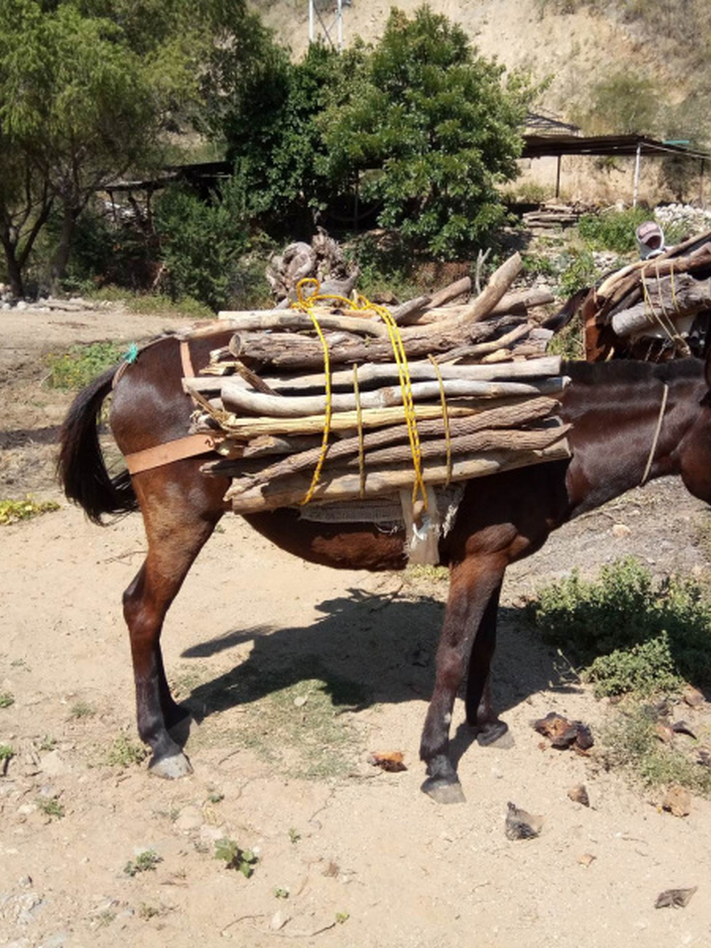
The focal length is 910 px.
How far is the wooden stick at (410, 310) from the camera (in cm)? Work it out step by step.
Edge pixels: (393, 317), (429, 299)
True size ≈ 17.2 cm
Size in pixels = √((429 − 393)² + (317 − 299)²) = 40 px
Depth = focal length × true size ÷ size in pixels = 910 × 17.2 ÷ 40 = 391.3 cm
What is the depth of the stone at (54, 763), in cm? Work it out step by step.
Edge pixels: (43, 753), (63, 775)
True size ≈ 12.8 cm
Size in pixels = √((63 − 43)² + (775 − 753)²) = 30 px
Depth = focal length × true size ÷ size in pixels = 910 × 12.8 ÷ 30 = 388.3 cm
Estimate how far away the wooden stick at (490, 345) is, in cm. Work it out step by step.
Edge pixels: (436, 363), (533, 327)
True size ≈ 41.9 cm
Size in pixels = √((533 − 436)² + (363 − 327)²) = 103 px
Depth = focal length × true size ÷ size in pixels = 910 × 41.9 ÷ 103 = 370.2 cm
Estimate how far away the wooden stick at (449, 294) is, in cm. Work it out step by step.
Edge pixels: (426, 305), (471, 282)
True size ≈ 24.6 cm
Size in pixels = √((471 − 426)² + (305 − 282)²) = 51 px
Depth = focal length × true size ÷ size in pixels = 910 × 24.6 ÷ 51 = 438.9 cm
